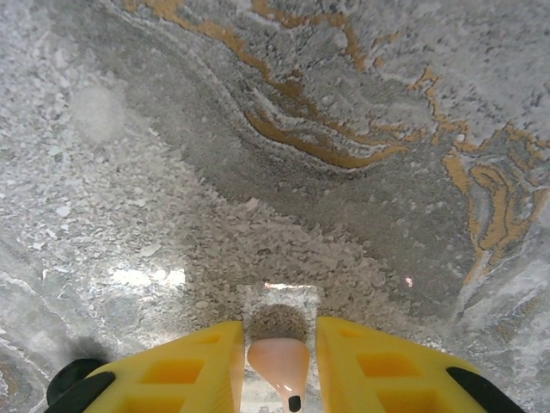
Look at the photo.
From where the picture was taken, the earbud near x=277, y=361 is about 8.7 cm away.
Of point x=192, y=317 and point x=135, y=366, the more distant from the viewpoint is point x=192, y=317.
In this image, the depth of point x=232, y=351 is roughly 7.5 cm.
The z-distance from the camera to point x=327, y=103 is 7.0 cm.
